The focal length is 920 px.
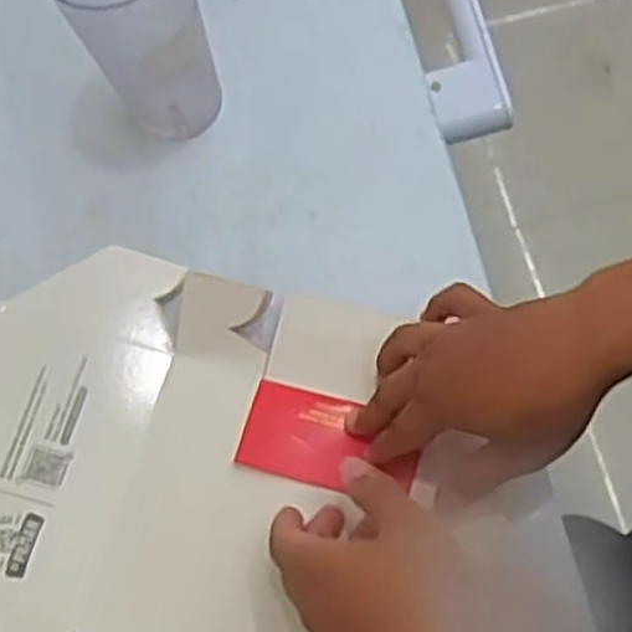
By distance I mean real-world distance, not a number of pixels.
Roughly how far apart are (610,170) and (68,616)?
137.9 centimetres

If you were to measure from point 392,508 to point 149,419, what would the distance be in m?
0.185

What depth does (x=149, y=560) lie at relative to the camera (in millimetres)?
551

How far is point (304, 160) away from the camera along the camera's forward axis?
2.132 ft

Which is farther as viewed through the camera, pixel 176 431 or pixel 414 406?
pixel 176 431

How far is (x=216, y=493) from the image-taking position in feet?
1.851

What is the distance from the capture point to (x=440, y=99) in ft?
2.178

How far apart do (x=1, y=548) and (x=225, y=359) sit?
17.2 centimetres

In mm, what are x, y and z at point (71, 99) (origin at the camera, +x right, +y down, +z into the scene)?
(-169, -149, 664)

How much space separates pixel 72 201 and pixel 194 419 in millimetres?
178

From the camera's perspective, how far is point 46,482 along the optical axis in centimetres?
56.2

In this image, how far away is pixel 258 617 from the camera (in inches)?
21.06

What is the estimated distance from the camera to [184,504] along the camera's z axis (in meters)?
0.564

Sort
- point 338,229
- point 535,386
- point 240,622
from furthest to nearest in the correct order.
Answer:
point 338,229, point 240,622, point 535,386

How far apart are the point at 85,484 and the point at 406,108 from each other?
33.3 centimetres

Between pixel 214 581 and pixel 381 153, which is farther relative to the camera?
pixel 381 153

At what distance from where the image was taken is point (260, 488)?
561 mm

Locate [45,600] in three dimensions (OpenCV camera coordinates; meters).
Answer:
(-0.158, 0.167, 0.542)

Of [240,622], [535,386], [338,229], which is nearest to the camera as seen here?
[535,386]

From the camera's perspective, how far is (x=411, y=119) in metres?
0.650

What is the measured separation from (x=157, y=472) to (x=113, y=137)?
0.237m

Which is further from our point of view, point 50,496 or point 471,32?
point 471,32

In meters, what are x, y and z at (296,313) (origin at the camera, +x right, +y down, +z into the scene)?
(-0.012, -0.001, 0.582)
